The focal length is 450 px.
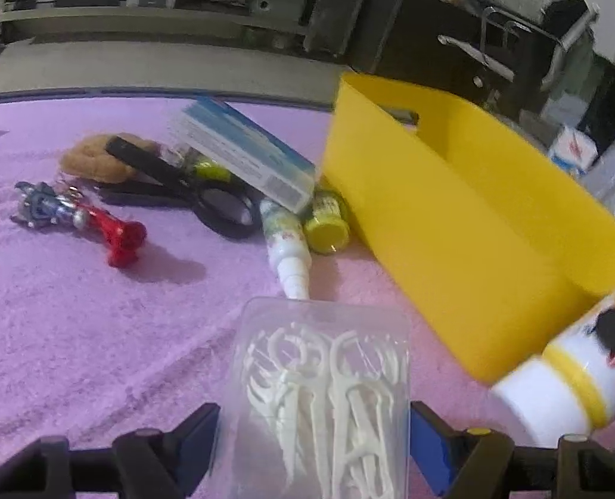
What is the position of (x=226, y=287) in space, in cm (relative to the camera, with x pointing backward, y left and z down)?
(-29.9, 5.5, 2.6)

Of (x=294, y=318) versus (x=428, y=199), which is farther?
(x=428, y=199)

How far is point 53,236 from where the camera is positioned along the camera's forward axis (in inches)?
11.43

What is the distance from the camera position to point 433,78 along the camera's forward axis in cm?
244.5

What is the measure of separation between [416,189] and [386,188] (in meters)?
0.034

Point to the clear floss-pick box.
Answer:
[320, 406]

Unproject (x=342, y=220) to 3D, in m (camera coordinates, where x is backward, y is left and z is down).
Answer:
(-0.348, -0.028, -0.023)

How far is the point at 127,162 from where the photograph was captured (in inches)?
12.81

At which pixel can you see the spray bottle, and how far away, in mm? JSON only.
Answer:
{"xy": [286, 246], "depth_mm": 310}

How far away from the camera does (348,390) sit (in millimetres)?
134

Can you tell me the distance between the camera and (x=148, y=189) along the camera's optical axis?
340 mm

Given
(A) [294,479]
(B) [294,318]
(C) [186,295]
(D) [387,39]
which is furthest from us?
(D) [387,39]

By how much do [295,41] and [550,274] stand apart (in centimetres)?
247.9

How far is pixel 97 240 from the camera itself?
300mm

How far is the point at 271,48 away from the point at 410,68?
0.797m

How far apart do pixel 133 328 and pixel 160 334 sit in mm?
18

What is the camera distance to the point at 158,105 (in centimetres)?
50.8

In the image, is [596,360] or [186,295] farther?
[186,295]

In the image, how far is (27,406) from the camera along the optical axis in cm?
19.0
